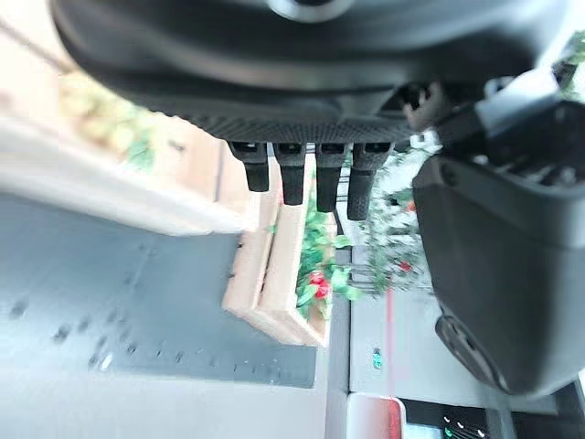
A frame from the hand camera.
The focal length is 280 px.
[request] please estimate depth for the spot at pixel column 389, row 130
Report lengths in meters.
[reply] 0.07 m.
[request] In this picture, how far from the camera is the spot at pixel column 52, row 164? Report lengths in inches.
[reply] 7 in.
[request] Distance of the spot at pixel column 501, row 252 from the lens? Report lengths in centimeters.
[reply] 6 cm.
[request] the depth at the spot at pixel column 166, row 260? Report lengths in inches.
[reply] 15 in.
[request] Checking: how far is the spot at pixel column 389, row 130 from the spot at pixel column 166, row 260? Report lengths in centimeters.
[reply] 39 cm.
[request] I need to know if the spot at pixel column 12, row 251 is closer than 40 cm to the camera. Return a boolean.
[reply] True
